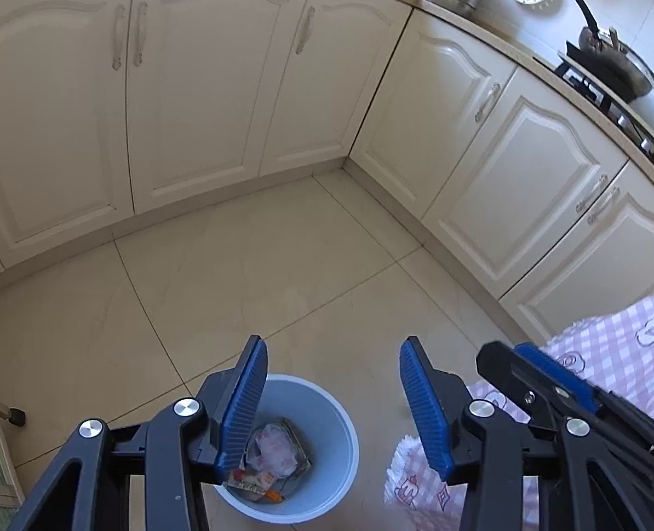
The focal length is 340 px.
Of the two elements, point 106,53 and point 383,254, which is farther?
point 383,254

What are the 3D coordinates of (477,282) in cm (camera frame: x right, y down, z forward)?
(53.1, 6.2, 111.6)

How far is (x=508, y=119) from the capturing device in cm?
81.6

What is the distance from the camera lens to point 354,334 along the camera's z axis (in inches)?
36.53

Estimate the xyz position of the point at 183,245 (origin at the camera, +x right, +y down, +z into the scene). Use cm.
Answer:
(-41.9, -5.7, 92.6)

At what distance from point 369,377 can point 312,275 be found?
0.347 metres

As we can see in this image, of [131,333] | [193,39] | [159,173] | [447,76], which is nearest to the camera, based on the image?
[193,39]

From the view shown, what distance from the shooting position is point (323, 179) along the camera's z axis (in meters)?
1.309

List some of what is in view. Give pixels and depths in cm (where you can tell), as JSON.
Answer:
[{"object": "pink checked cloth", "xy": [634, 358]}, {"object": "light blue bin", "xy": [333, 456], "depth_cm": 53.7}]

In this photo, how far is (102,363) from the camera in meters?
0.652

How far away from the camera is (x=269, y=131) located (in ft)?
3.144

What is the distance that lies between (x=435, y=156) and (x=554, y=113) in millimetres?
438

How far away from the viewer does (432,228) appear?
3.882ft

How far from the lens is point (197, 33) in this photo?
1.823 ft

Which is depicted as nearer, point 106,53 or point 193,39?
point 106,53

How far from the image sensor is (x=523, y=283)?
0.977 meters

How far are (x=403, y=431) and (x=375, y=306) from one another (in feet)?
1.258

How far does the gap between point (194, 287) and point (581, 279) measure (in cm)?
112.4
